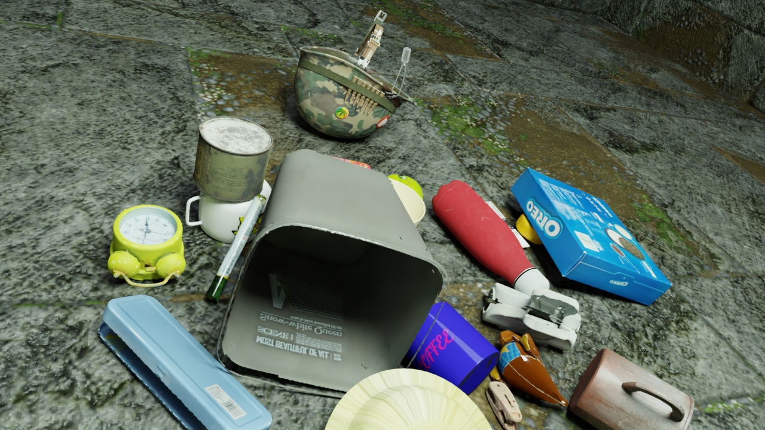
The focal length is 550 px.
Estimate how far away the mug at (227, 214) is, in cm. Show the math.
Endpoints: (185, 218), (267, 202)
Physical span ≈ 11.3 cm
Apparent span = √((267 − 185)² + (218 − 202)²) = 84 px
Depth = focal length × physical span / apparent span = 550 × 11.3 / 84 = 74.0 cm
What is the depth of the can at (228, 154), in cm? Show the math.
Endpoints: (233, 116), (233, 202)
Physical span ≈ 11.0 cm
Apparent span = 202 − 116 = 86 px
Depth = focal length × physical span / apparent span = 550 × 11.0 / 86 = 70.3 cm
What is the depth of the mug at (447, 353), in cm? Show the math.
Endpoints: (420, 327), (494, 367)
Physical span ≈ 9.8 cm
Apparent span = √((494 − 420)² + (367 − 327)²) = 84 px
Depth = focal length × physical span / apparent span = 550 × 9.8 / 84 = 64.2 cm
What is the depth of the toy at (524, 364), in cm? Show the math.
Endpoints: (491, 371), (567, 403)
Physical span ≈ 10.2 cm
Apparent span = √((567 − 491)² + (403 − 371)²) = 82 px
Depth = focal length × physical span / apparent span = 550 × 10.2 / 82 = 68.4 cm
